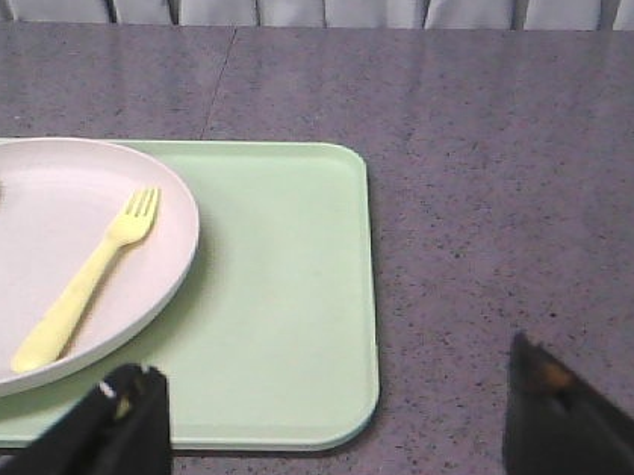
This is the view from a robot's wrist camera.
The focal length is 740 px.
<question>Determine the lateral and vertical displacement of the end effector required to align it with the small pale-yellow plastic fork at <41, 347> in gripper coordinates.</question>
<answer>Move 15.1 centimeters to the left and 13.8 centimeters down.</answer>
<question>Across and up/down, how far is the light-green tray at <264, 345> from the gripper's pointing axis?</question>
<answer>The alignment correction needed for the light-green tray at <264, 345> in the end effector's frame is 3.4 centimeters to the left and 14.3 centimeters down.</answer>
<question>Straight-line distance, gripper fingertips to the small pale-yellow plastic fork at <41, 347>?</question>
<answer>That's about 32.1 centimeters.</answer>
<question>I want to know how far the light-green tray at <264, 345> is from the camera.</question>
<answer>About 40.8 centimeters.</answer>
